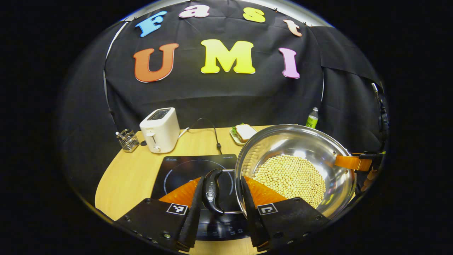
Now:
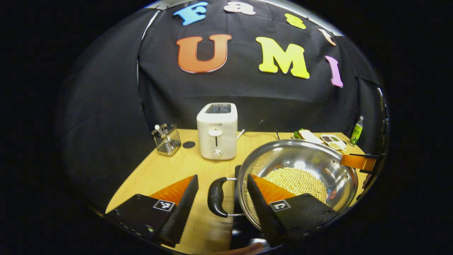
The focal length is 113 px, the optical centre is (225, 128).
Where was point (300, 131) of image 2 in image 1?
[237, 126]
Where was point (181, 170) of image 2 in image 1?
[137, 161]
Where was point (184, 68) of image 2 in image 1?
[140, 79]
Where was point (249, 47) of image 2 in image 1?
[194, 52]
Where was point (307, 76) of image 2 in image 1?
[252, 71]
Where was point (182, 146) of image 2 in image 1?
[139, 144]
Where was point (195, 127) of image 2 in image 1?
hidden
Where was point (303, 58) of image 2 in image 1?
[250, 54]
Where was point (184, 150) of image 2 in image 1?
[141, 147]
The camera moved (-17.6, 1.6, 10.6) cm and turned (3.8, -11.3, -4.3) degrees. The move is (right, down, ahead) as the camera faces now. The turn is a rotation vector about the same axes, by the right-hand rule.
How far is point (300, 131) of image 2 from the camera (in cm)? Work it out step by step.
Match in image 1: (237, 126)
Lens distortion: too large to triangulate
Estimated depth ≈ 45.3 cm
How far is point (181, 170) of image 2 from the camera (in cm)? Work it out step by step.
Match in image 1: (137, 161)
Lens distortion: too large to triangulate
Estimated depth ≈ 29.4 cm
